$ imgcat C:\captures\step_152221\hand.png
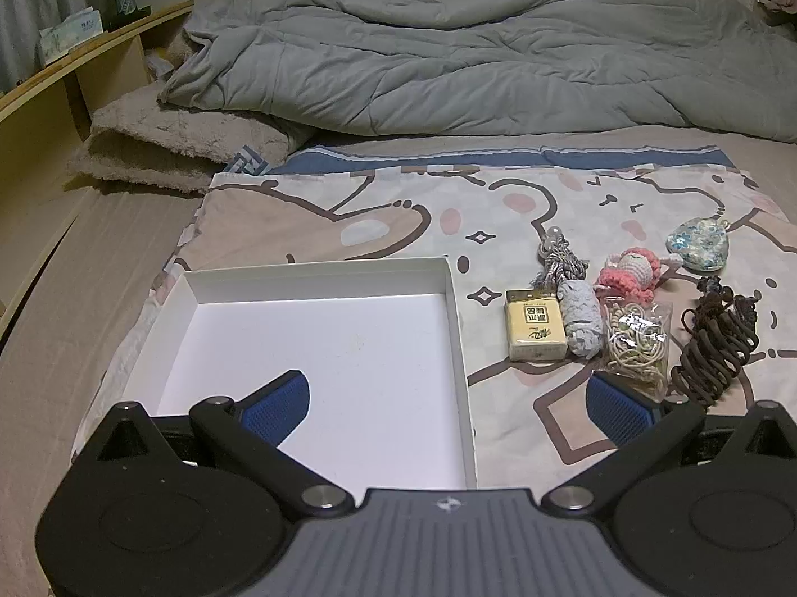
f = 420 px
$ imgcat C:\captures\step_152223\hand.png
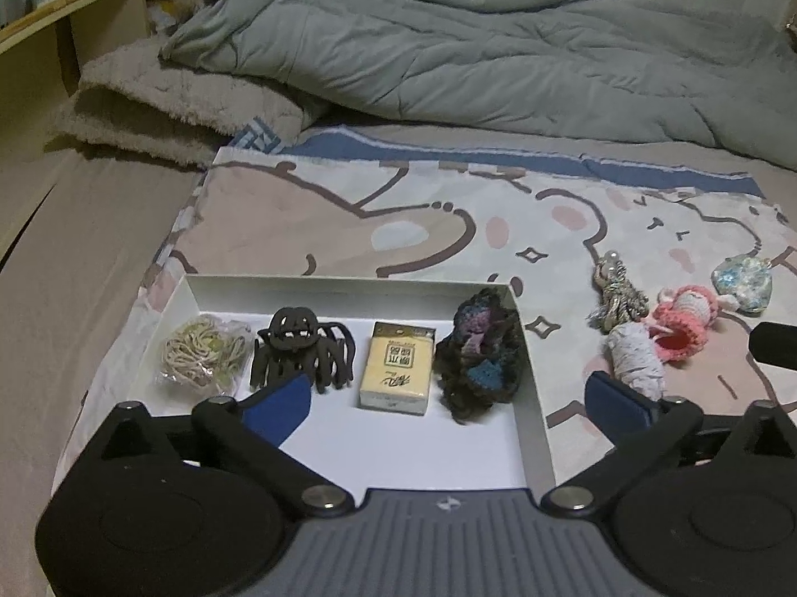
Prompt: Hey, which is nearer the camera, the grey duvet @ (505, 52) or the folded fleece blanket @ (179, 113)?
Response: folded fleece blanket

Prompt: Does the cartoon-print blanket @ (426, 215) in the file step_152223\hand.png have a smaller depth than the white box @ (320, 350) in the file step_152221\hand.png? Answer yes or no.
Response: no

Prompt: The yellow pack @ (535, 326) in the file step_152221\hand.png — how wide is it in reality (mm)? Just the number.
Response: 56

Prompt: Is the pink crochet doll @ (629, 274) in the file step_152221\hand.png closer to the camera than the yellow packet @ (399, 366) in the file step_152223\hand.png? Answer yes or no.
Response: no

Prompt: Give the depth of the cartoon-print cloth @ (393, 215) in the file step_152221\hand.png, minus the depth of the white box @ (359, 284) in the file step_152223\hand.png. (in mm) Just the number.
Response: 195

